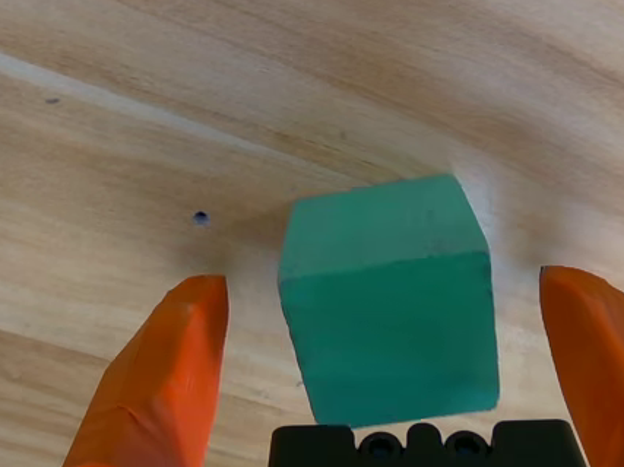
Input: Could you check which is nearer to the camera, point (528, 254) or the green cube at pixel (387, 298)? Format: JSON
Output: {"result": "green cube at pixel (387, 298)"}
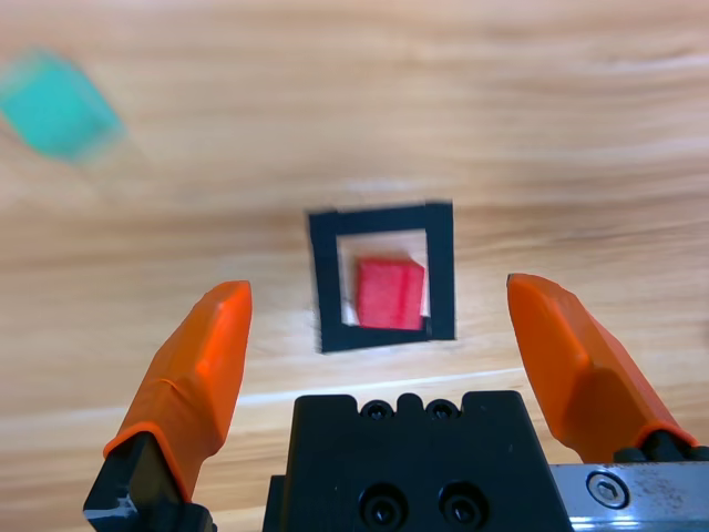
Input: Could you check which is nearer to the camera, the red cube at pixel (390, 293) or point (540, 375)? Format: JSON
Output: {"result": "point (540, 375)"}
